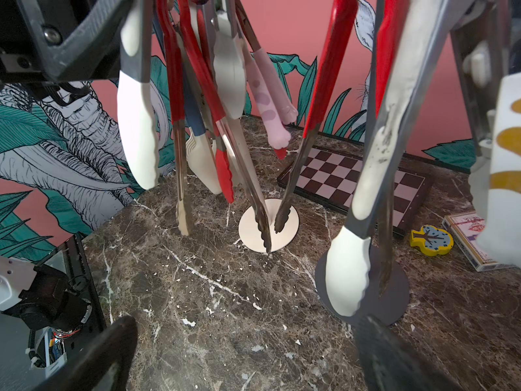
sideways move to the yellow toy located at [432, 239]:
Right 32 cm
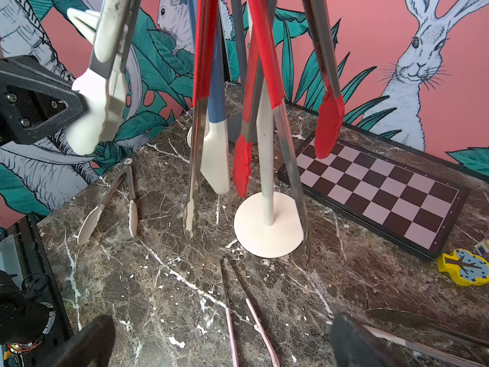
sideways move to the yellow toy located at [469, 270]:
Right 36 cm
